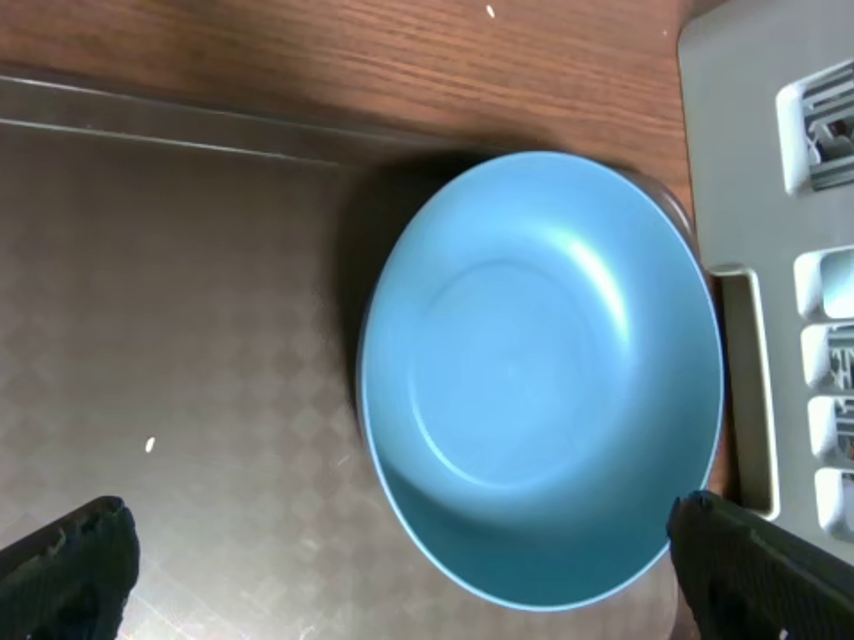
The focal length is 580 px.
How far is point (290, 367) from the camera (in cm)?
25.6
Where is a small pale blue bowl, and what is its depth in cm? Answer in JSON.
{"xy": [539, 381], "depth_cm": 30.8}
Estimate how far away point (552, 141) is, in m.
0.329
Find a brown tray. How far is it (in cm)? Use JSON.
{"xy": [107, 249], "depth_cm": 22.8}
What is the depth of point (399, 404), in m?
0.267
